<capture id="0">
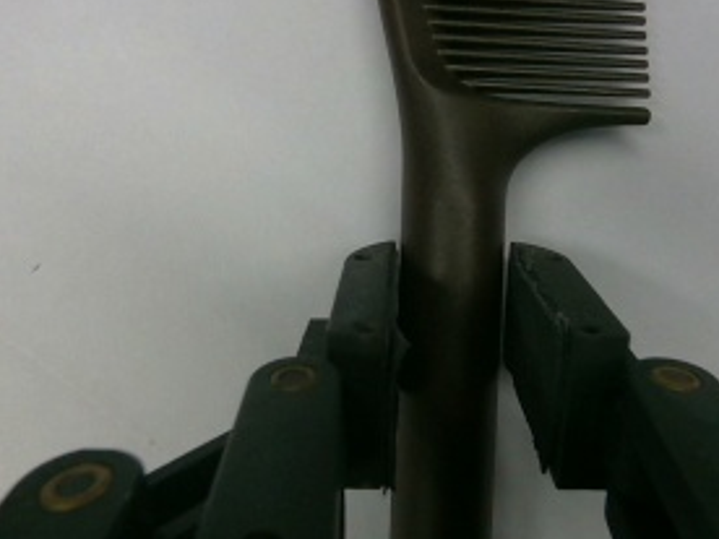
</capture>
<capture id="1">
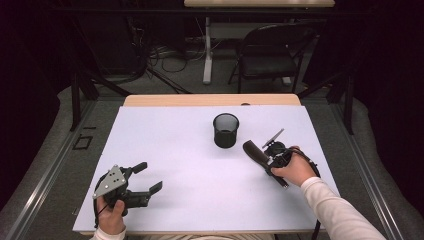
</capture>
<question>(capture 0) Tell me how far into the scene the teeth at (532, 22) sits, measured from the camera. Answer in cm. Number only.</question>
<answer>8.3</answer>
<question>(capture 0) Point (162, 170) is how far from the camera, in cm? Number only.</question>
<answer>11.5</answer>
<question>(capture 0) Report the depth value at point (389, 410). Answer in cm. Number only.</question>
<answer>7.4</answer>
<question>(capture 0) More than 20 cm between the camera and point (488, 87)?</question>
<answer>no</answer>
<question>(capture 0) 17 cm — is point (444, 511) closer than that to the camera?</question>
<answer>yes</answer>
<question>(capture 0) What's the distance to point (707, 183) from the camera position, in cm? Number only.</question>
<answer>10.6</answer>
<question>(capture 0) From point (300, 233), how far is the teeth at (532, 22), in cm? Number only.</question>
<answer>5.8</answer>
